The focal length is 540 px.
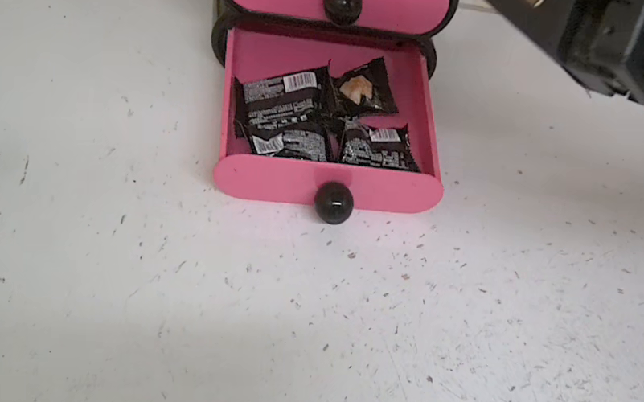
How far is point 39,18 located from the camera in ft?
1.70

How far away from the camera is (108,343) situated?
356 millimetres

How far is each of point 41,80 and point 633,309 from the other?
52.0 cm

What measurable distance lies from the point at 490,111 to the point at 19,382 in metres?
0.45

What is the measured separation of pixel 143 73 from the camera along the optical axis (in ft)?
1.64

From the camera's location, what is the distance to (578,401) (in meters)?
0.37

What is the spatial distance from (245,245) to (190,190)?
2.45 inches

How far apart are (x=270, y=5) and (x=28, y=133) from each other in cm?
20.5

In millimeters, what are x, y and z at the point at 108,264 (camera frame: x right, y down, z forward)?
(-145, 44, 390)

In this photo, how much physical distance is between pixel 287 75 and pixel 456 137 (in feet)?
0.55

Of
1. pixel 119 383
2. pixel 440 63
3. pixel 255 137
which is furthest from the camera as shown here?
pixel 440 63

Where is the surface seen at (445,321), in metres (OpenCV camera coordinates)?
(0.096, 0.087, 0.399)

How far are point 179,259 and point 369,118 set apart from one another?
0.20 metres

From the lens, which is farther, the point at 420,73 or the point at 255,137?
the point at 420,73

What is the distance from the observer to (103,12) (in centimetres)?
53.7

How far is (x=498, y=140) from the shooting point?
52.2 centimetres

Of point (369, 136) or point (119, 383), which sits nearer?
point (119, 383)

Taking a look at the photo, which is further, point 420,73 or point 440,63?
point 440,63

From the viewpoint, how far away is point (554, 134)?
1.774 feet

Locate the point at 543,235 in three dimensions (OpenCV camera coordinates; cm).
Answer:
(19.8, 2.9, 46.2)

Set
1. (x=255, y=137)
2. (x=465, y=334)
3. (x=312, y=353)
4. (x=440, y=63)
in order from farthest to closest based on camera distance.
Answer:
1. (x=440, y=63)
2. (x=255, y=137)
3. (x=465, y=334)
4. (x=312, y=353)

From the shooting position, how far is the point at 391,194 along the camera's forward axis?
43.5cm

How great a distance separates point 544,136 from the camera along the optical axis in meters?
0.54
